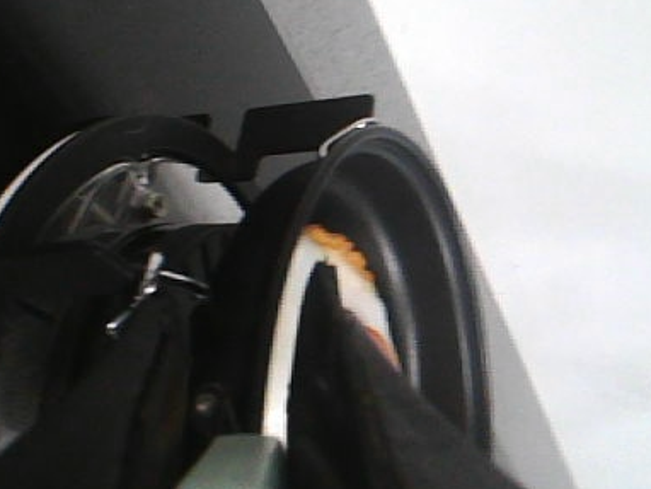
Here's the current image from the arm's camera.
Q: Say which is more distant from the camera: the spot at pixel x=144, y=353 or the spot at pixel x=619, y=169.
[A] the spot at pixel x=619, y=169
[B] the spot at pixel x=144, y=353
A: A
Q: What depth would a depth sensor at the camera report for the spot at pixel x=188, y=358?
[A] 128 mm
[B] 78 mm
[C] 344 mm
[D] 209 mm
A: A
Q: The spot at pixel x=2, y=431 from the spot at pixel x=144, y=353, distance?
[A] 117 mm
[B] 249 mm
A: A
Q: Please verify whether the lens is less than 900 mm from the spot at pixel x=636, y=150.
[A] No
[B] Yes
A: B
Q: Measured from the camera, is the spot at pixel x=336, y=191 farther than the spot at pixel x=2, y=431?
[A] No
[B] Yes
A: B
